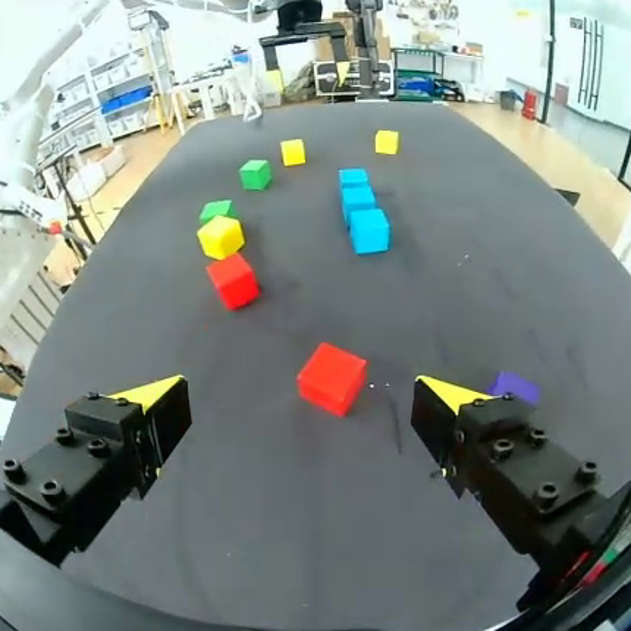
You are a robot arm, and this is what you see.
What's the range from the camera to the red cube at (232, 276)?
23.6cm, roughly.
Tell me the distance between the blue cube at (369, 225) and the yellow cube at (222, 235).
Around 13.5cm.
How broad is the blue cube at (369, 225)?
3.5cm, roughly.
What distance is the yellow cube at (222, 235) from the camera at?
28.1cm or so.
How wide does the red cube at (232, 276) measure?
Best guess: 3.1cm.
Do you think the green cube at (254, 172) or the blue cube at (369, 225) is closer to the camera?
The blue cube is nearer the lens.
